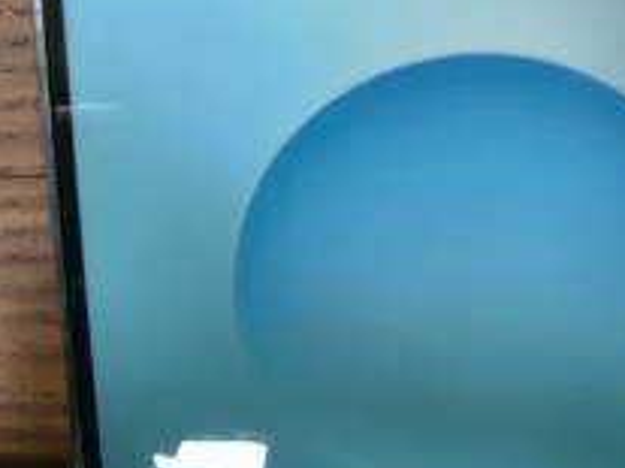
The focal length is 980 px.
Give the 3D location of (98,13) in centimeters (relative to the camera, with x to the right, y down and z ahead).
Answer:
(-1.7, -1.8, 8.0)

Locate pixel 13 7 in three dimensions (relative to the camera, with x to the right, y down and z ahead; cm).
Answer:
(-2.6, -2.0, 8.9)

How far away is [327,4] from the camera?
0.08 metres

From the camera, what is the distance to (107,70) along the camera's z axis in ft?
0.27

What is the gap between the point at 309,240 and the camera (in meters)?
0.08

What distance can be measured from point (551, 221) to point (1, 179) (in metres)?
0.05

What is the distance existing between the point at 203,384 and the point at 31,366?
22mm

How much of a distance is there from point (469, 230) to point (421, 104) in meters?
0.01

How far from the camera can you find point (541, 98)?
0.08 metres

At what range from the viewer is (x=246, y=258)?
84 millimetres

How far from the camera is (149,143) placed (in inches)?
3.24

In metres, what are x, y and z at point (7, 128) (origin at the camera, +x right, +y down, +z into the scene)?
(-0.027, -0.010, 0.092)

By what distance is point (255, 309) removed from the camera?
0.09m

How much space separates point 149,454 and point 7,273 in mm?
22

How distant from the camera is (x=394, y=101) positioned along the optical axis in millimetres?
79

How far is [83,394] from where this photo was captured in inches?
3.61
